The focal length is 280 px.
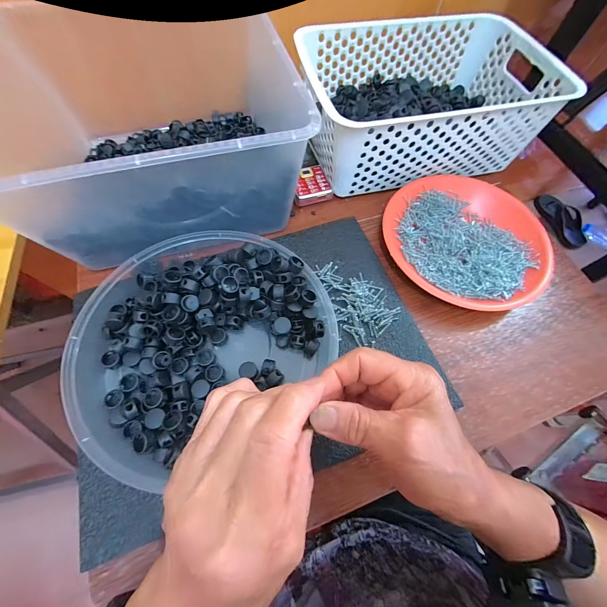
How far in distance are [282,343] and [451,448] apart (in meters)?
0.171

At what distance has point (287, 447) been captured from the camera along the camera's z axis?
0.116 metres

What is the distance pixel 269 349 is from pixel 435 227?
0.256m

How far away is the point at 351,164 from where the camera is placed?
13.13 inches

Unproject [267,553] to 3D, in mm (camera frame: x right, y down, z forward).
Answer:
(-14, 95, 106)

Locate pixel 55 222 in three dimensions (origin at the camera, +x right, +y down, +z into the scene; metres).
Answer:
(-0.226, -0.074, 0.254)

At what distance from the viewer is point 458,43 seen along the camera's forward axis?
1.348 feet

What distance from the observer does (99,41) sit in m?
0.368

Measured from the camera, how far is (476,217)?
37.8 centimetres

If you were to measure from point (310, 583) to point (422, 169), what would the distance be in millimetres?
477

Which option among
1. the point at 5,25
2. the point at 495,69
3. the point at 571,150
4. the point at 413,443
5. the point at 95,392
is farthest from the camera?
the point at 571,150

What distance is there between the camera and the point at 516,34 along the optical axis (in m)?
0.370

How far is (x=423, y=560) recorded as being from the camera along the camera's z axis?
0.278m

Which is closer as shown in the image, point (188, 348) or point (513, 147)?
point (188, 348)

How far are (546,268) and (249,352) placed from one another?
0.349m

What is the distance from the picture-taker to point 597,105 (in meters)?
1.158

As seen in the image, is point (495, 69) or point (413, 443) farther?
point (495, 69)

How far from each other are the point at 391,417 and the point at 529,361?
0.842ft

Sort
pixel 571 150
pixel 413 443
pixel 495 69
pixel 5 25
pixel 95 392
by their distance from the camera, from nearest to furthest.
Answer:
pixel 413 443, pixel 95 392, pixel 5 25, pixel 495 69, pixel 571 150

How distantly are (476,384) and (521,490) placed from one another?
0.416 feet

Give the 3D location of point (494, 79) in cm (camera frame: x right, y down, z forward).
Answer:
(28.1, -32.9, 41.1)

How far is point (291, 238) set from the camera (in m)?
0.349

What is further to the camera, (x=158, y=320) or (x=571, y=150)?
(x=571, y=150)
